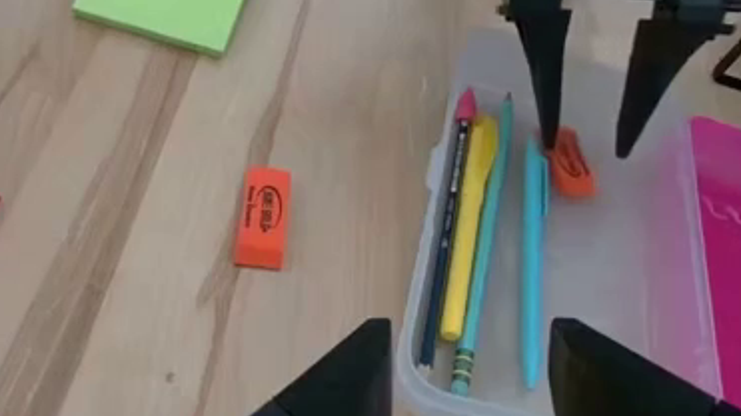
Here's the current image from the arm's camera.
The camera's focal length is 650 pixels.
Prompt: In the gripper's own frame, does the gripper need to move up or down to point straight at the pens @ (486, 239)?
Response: down

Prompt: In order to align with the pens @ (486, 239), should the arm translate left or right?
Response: right

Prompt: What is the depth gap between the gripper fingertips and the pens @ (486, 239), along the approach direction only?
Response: ~194 mm

